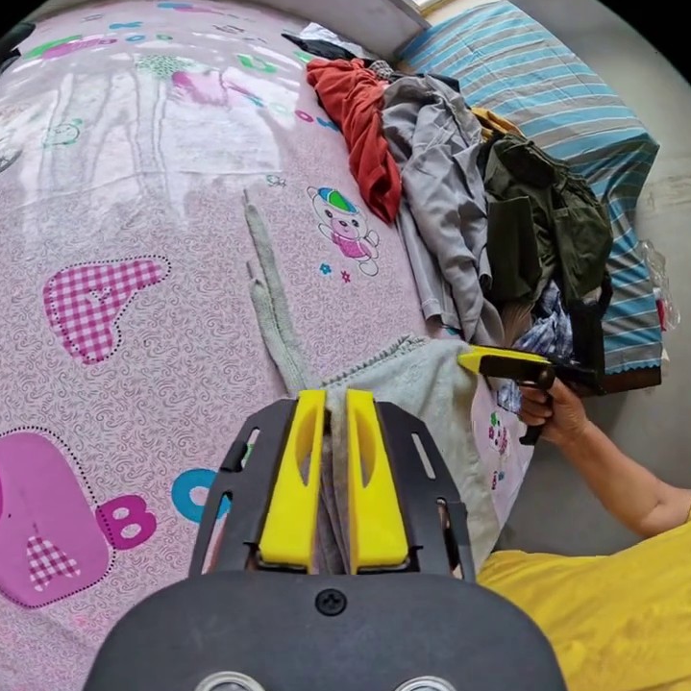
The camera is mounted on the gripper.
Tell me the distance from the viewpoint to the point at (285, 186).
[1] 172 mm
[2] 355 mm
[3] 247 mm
[2]
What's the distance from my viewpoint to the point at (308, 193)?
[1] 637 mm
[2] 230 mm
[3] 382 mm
[3]
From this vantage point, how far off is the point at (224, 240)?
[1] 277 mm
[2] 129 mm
[1]
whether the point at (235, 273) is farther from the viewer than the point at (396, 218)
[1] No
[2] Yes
[1]
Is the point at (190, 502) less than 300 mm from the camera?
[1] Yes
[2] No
[1]
